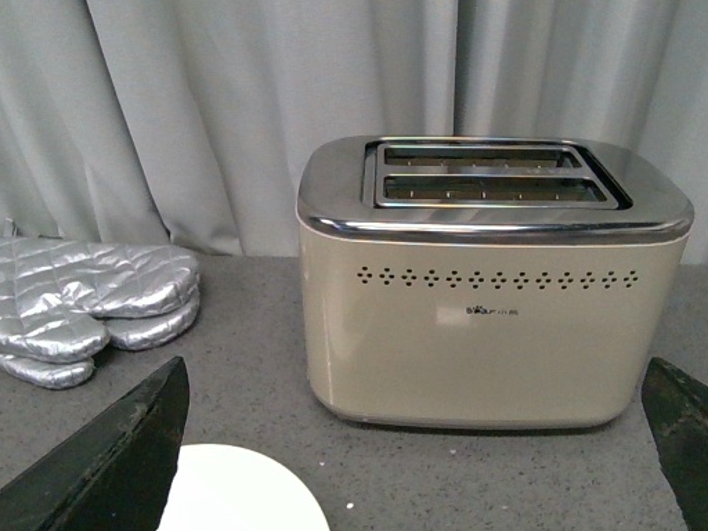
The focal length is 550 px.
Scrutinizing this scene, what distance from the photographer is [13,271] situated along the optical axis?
53.1 centimetres

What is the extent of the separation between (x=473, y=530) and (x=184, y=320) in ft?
0.99

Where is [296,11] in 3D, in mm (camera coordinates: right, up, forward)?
(-49, 218, 465)

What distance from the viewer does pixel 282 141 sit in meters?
0.56

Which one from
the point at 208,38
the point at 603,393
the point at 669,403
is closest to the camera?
the point at 669,403

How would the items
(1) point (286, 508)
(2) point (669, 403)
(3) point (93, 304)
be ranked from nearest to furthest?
(2) point (669, 403) < (1) point (286, 508) < (3) point (93, 304)

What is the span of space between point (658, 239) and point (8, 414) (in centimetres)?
48.1

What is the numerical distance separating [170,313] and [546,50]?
0.45 metres

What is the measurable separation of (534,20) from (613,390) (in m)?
0.35

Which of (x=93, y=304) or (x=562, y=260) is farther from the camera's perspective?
(x=93, y=304)

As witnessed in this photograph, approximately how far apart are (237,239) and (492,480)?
37.9 cm

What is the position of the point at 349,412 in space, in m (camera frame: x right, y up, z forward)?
(-0.003, -0.107, 0.404)

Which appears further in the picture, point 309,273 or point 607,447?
point 607,447

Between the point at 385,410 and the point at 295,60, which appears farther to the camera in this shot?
the point at 295,60

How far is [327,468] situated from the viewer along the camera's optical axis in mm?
390

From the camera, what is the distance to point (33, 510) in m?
0.07

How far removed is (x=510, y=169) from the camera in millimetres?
377

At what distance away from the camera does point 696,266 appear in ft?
1.98

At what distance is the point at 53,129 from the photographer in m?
0.56

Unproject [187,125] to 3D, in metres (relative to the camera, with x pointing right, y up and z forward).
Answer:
(-0.164, 0.138, 0.538)

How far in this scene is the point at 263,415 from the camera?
0.43 meters

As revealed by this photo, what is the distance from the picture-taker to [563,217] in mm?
318

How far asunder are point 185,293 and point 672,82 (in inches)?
20.77
